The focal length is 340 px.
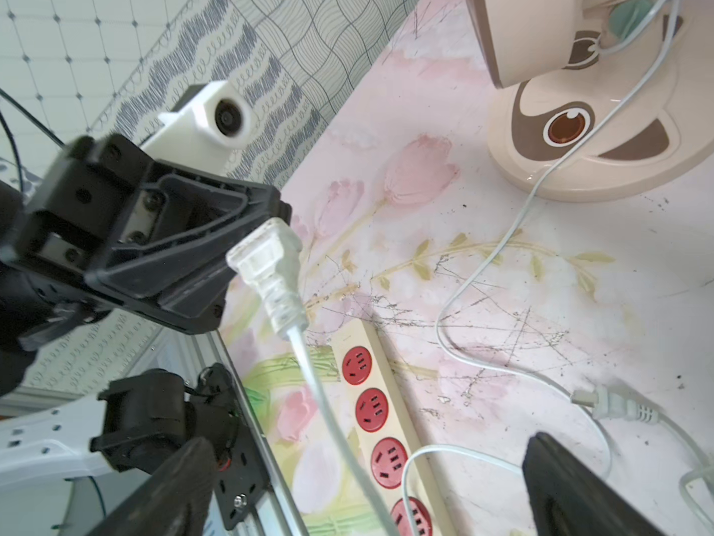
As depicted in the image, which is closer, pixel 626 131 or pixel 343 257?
pixel 626 131

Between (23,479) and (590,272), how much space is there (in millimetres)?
549

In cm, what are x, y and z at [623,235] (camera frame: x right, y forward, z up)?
(23.6, 28.9, 2.7)

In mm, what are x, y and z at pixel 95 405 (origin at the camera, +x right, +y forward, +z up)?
(-268, 353, -131)

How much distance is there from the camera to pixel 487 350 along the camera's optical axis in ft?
1.038

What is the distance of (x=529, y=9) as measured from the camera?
0.173 meters

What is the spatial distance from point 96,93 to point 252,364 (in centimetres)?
40.9

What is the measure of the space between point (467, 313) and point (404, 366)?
0.084m

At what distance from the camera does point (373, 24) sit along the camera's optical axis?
634 mm

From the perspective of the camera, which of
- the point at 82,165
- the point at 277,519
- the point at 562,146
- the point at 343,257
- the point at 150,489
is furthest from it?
the point at 343,257

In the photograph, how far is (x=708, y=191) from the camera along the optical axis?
266mm

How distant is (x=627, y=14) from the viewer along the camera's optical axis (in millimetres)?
247

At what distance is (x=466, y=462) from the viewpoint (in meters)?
0.293

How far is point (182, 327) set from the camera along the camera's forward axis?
0.647 feet

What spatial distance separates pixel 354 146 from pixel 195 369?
42.8 centimetres

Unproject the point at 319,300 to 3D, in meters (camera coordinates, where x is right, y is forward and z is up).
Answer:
(-0.051, 0.463, -0.041)

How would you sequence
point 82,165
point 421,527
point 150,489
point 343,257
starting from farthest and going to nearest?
point 343,257, point 421,527, point 82,165, point 150,489

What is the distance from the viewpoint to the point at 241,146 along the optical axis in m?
0.229

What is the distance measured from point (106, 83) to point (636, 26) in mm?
603

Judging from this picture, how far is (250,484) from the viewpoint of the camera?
0.397 metres

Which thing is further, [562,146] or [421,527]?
[562,146]

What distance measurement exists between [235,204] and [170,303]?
0.190ft

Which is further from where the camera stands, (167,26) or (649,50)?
(167,26)
